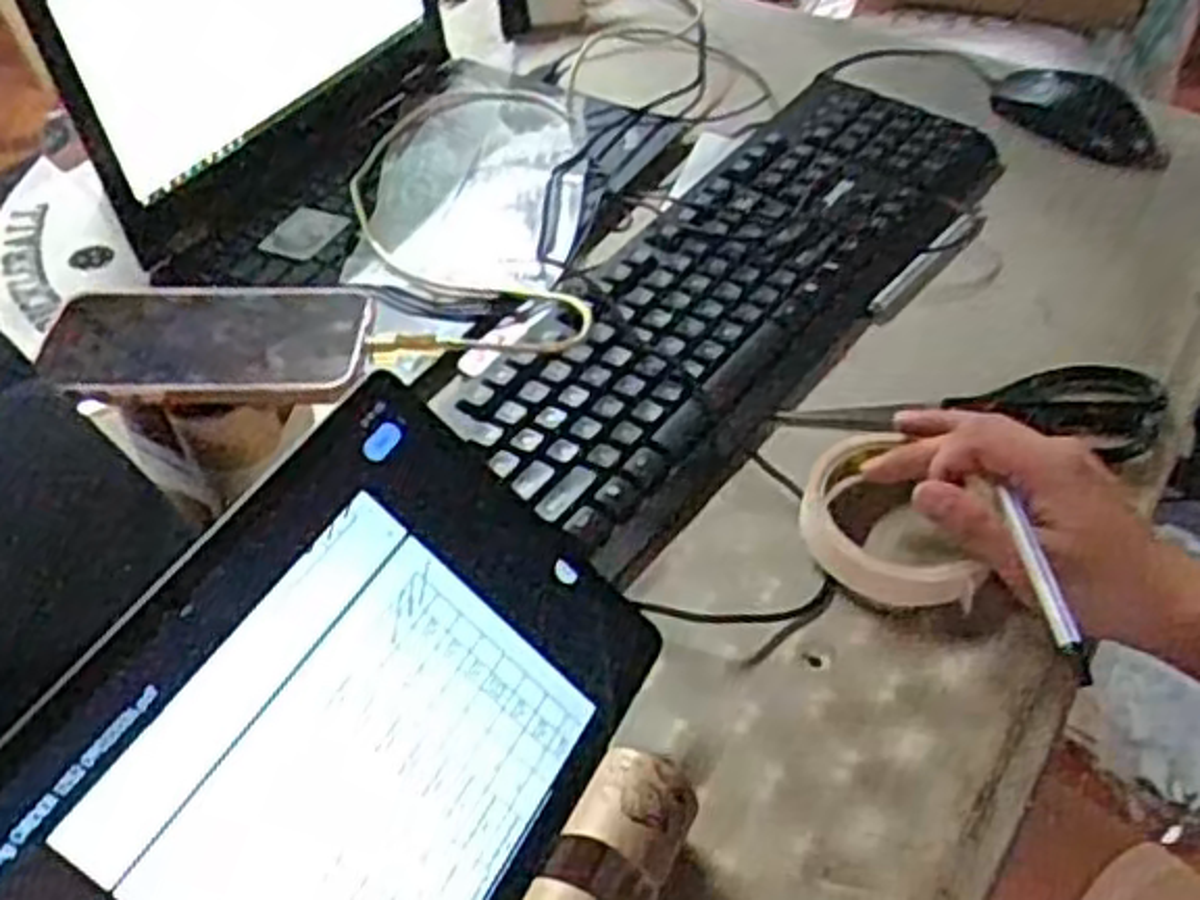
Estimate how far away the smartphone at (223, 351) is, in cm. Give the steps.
Edge pixels: (40, 347), (364, 347)
Actual size across the line of sight: about 14.7 cm
Size in the image = 364 - 40 = 324 px
Focal length: about 1160 px
Depth = focal length * actual size / size in the image = 1160 * 14.7 / 324 = 52.6 cm
